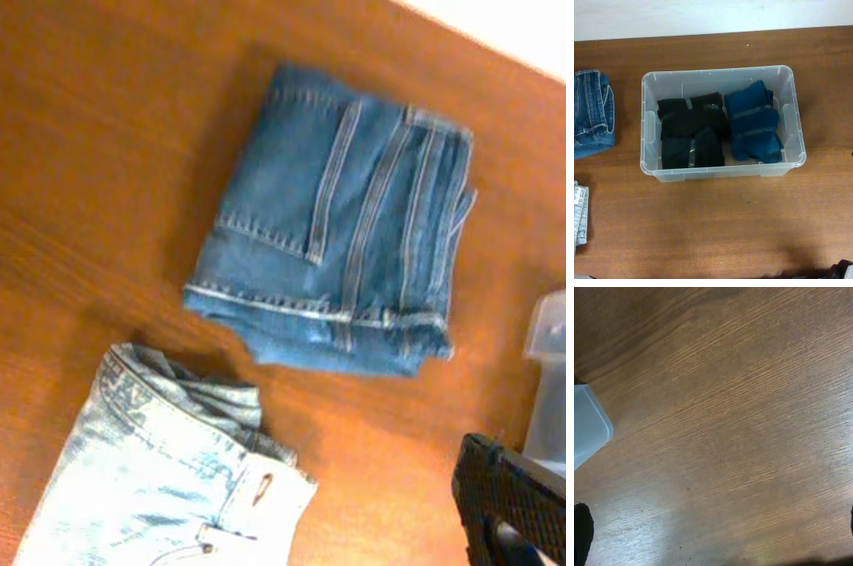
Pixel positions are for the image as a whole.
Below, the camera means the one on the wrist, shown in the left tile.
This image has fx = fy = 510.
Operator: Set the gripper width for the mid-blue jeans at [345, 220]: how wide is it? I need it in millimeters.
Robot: 209
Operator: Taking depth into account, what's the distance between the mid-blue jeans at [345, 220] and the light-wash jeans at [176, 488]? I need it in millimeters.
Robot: 254
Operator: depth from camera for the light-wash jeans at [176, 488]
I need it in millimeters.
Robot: 390
